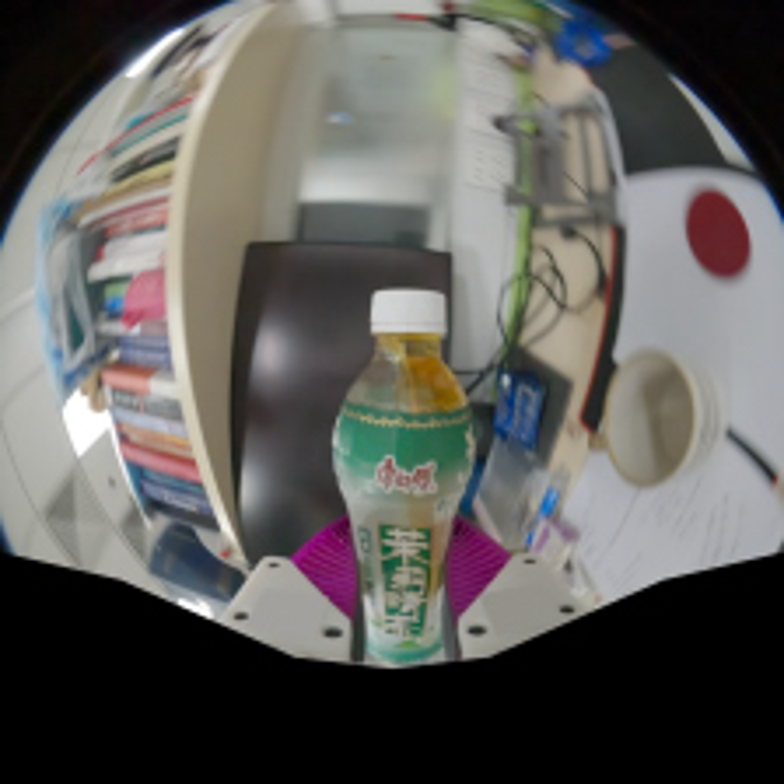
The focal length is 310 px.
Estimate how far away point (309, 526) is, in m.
0.440
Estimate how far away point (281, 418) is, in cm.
42.3
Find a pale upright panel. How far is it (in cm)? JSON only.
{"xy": [239, 211], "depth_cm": 34.3}
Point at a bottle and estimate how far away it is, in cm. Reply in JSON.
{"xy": [404, 491], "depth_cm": 9.7}
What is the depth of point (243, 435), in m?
0.420
